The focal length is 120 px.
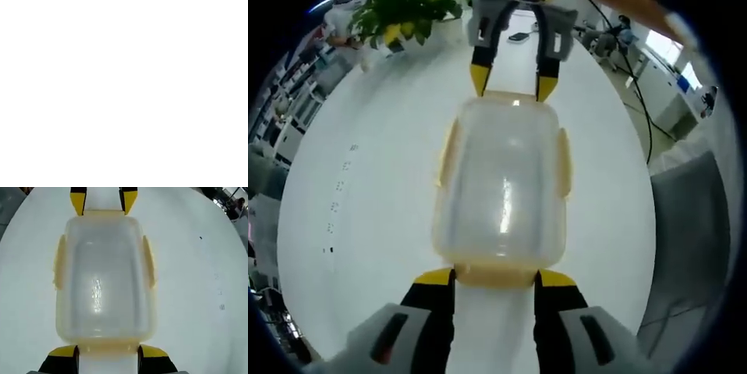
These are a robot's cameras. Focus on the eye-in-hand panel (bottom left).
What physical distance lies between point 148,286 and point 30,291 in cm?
21.5

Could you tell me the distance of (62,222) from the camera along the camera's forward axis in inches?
9.03

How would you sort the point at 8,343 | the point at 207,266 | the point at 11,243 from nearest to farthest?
the point at 8,343 < the point at 11,243 < the point at 207,266

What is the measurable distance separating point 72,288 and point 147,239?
0.182 m

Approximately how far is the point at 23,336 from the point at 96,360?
13.9 centimetres

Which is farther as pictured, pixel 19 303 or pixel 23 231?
pixel 23 231

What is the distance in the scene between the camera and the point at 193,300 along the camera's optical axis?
227 millimetres

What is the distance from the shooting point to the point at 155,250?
24.5 centimetres

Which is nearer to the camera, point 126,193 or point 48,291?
point 126,193

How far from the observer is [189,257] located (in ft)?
0.862

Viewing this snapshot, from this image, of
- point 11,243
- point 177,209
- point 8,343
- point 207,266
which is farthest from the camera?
point 177,209

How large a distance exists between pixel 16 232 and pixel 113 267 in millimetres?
274

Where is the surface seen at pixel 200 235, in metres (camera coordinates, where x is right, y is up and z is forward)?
(0.246, 0.146, 0.312)

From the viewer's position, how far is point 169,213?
0.312 m

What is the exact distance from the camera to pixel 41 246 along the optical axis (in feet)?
0.659

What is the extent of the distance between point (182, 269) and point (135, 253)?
11.2 centimetres

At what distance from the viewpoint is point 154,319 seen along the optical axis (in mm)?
197

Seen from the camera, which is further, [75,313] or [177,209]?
[177,209]

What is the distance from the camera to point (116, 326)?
0.162 metres

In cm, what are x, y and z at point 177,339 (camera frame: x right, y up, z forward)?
(10.5, -10.6, 19.3)

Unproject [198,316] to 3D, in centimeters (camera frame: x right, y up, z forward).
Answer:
(16.4, -7.2, 21.7)

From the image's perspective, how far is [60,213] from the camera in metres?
0.239

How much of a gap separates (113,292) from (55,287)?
10.1 centimetres
